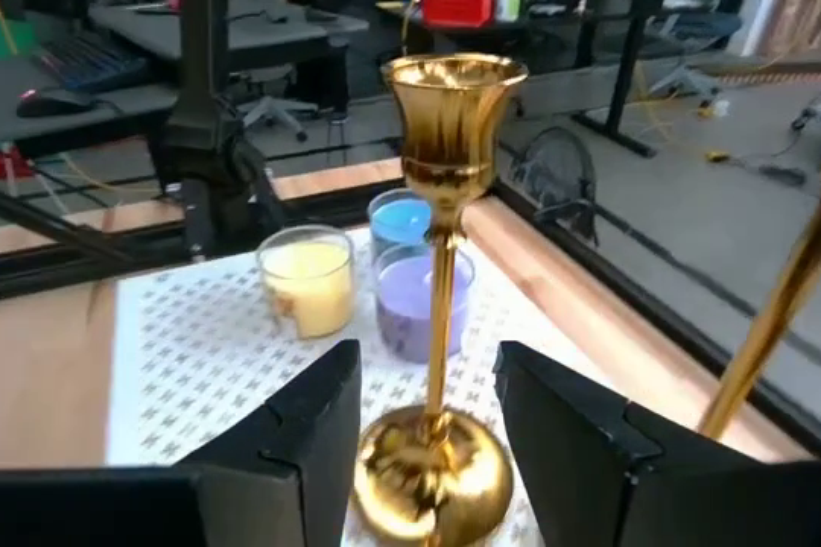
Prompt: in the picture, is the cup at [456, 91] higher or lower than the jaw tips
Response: higher

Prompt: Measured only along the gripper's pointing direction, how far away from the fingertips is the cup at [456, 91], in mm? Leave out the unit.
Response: 14

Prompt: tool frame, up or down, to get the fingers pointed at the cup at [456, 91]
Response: up

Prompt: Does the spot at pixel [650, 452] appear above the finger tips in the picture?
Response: no

